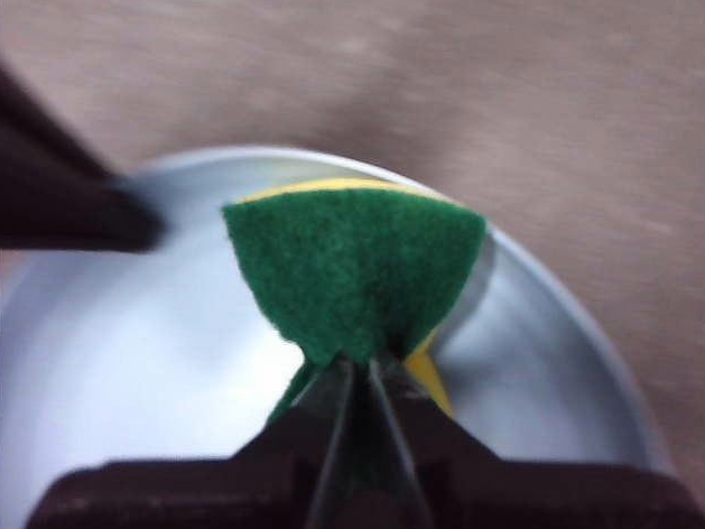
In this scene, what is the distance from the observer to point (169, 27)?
1.373 feet

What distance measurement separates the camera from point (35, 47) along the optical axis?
42.4cm

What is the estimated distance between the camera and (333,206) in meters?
0.134

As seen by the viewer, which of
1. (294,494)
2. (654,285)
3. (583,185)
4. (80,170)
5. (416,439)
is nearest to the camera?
(294,494)

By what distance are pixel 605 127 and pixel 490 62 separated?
3.76 inches

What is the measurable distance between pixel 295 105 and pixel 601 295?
244 mm

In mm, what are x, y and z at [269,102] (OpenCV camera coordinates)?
(-61, -120, 377)

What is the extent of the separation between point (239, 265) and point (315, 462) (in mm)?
83

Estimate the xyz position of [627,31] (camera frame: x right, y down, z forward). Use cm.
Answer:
(20.5, -17.4, 37.4)

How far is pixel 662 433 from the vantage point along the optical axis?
0.838 feet

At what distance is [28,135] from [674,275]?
322 mm

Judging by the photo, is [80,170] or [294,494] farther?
[80,170]

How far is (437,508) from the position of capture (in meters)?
0.064

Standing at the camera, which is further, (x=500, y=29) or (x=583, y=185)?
(x=500, y=29)

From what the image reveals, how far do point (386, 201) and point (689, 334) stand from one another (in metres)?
0.236

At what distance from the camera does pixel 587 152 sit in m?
0.333

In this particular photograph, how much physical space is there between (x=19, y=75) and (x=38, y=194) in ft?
1.084

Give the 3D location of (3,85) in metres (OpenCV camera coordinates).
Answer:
(-0.103, -0.053, 0.151)

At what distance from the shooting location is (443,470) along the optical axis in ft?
0.204

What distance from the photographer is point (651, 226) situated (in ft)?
1.010

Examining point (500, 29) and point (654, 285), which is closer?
point (654, 285)

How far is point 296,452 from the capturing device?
0.081 m

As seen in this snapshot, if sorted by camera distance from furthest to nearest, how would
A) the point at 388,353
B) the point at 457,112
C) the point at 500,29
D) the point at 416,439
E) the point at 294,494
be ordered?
the point at 500,29, the point at 457,112, the point at 388,353, the point at 416,439, the point at 294,494
